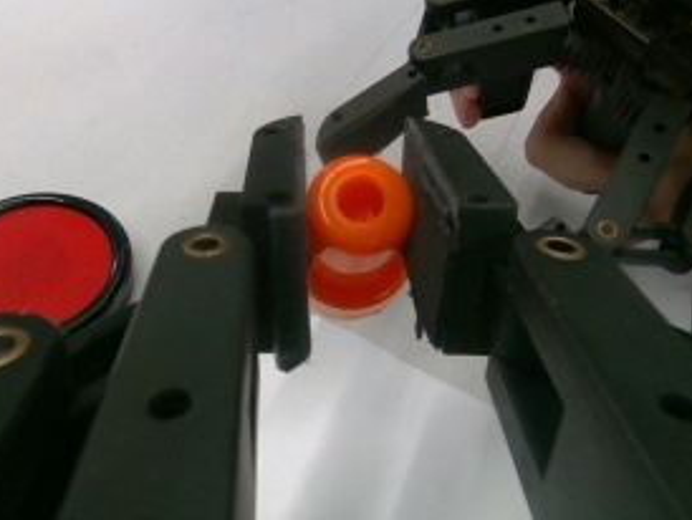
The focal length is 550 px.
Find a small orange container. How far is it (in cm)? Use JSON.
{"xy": [362, 210], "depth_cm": 10.8}
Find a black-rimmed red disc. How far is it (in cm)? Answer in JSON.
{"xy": [34, 258], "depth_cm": 19.9}
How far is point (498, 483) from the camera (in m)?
0.19
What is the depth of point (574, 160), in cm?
21.1
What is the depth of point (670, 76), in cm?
15.0
